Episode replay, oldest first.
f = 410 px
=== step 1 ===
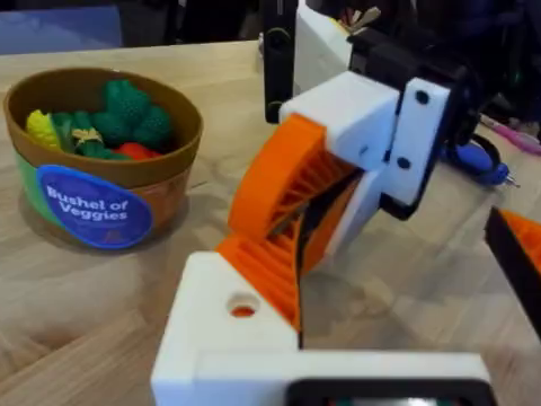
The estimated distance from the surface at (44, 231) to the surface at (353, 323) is 26.6 centimeters.
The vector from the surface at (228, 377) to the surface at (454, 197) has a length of 55.4 centimeters.
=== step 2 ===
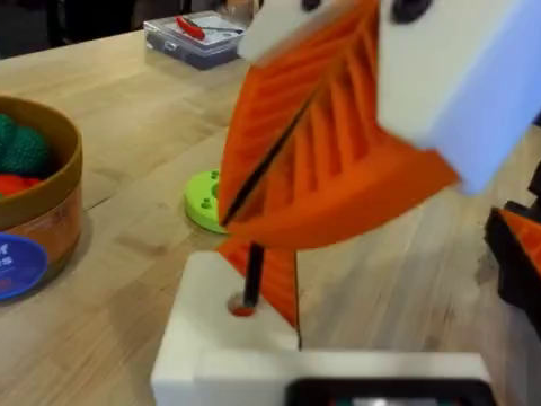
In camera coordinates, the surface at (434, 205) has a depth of 51.7 centimeters.
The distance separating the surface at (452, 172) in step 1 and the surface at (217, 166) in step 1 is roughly 38.4 centimeters.
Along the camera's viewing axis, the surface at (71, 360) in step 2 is 28.2 centimeters out.
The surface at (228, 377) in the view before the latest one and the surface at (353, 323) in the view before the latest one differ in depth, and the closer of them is the surface at (228, 377) in the view before the latest one.
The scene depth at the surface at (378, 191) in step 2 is 11.1 centimeters.
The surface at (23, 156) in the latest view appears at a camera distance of 31.7 centimeters.
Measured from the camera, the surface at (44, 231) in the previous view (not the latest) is 34.3 centimeters away.
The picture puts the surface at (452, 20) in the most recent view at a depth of 9.5 centimeters.
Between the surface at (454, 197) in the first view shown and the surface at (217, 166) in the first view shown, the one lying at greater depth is the surface at (454, 197) in the first view shown.
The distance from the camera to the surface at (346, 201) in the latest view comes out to 11.2 centimeters.
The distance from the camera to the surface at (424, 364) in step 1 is 8.1 centimeters.
